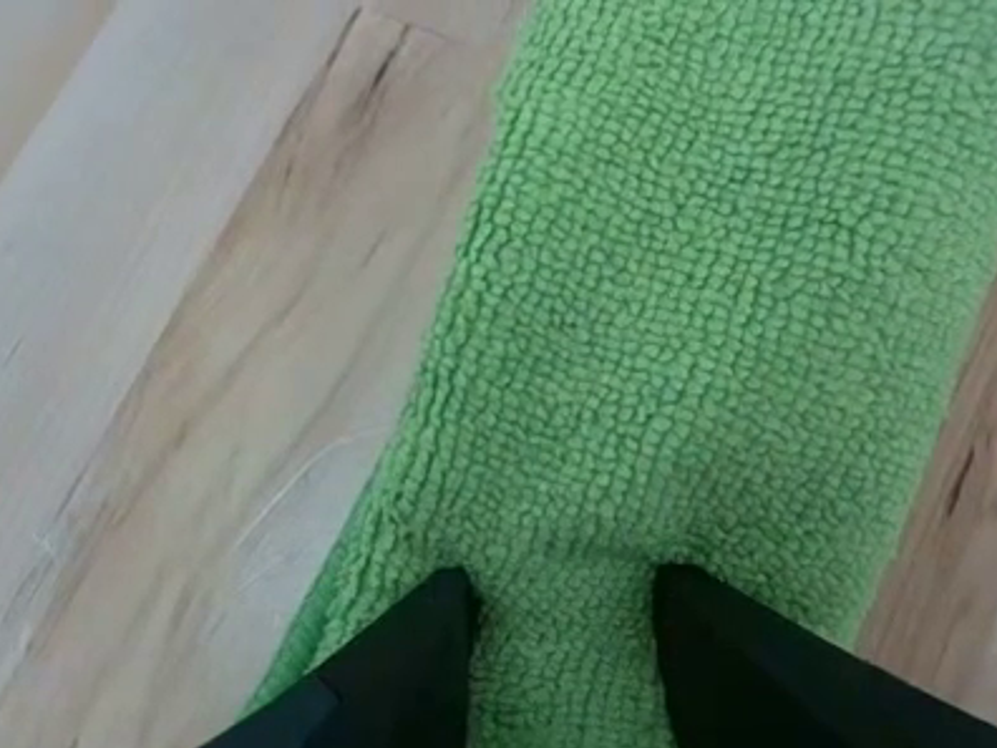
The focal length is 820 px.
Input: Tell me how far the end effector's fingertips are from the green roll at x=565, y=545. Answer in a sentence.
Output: That's about 15 mm.
